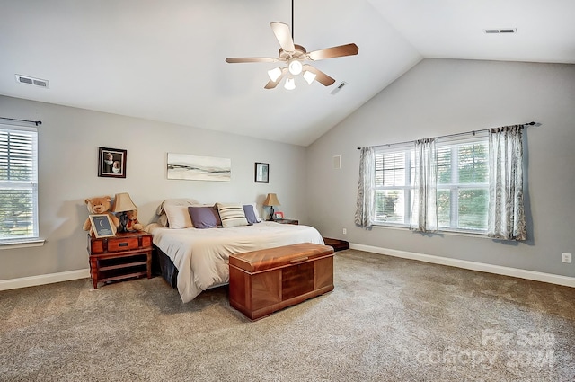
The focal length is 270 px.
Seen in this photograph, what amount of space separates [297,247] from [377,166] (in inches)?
118

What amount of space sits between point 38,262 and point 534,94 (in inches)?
273

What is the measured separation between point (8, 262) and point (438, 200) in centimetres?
616

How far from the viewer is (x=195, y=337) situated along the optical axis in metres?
2.16

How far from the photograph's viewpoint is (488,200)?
158 inches

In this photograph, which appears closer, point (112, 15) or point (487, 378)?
point (487, 378)

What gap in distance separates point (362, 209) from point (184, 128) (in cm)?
369

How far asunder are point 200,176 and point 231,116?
3.97ft

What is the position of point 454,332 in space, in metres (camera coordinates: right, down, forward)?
(1.42, 1.20, 2.28)

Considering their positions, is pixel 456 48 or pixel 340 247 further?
pixel 340 247

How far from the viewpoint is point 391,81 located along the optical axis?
5.04 metres

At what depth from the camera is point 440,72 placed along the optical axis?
448cm

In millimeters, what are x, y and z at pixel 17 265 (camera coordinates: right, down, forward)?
(-3354, 926, 3314)

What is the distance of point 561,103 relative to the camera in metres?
3.46

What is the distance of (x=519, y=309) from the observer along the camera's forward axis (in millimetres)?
2711

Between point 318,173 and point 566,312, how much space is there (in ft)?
14.9

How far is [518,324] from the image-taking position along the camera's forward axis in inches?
95.0

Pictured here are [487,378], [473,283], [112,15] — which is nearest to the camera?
[487,378]

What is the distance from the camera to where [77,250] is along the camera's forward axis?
3.69m

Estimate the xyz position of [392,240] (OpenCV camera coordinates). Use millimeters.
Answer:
(1992, 941, 5078)

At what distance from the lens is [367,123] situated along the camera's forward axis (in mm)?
5473

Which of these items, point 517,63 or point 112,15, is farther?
point 517,63

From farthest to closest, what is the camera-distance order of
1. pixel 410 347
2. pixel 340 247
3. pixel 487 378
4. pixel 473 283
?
1. pixel 340 247
2. pixel 473 283
3. pixel 410 347
4. pixel 487 378
